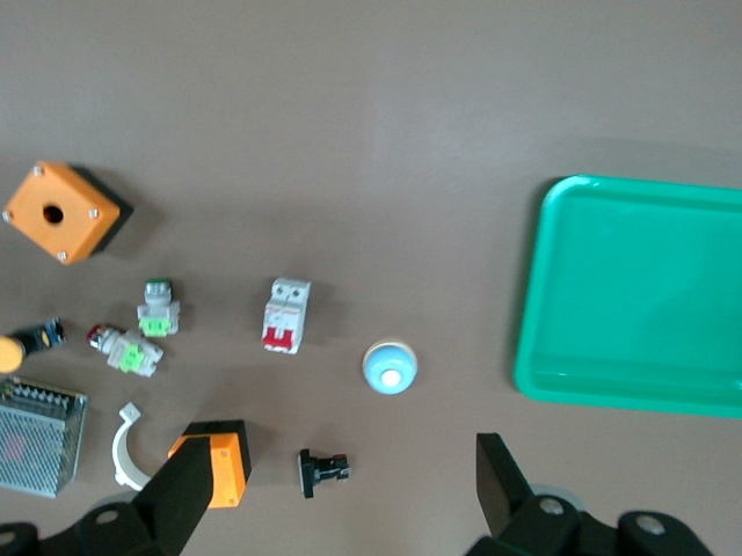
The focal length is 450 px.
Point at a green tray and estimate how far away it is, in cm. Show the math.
Location: (632, 317)
Opposite edges: (626, 408), (647, 182)
Size in pixels = sqrt((647 - 626)**2 + (408 - 182)**2) = 227 px
Physical size ~ 26.6 cm
Depth = focal length * physical size / size in pixels = 450 * 26.6 / 227 = 52.7 cm
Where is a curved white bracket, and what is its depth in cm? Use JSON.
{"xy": [130, 475], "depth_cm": 56.8}
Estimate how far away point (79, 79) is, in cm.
48.0
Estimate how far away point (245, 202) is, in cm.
50.9
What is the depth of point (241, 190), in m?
0.506
